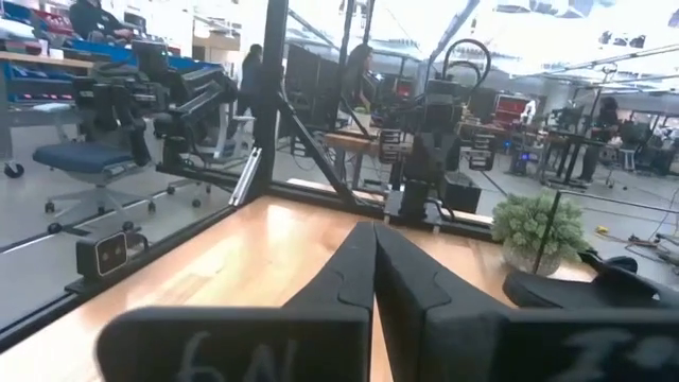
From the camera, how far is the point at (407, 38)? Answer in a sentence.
The picture puts the point at (407, 38) at a depth of 3.47 metres.
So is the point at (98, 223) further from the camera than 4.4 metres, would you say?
no
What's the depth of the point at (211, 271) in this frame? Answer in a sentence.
Seen from the camera, the point at (211, 271) lies at a depth of 0.47 metres.
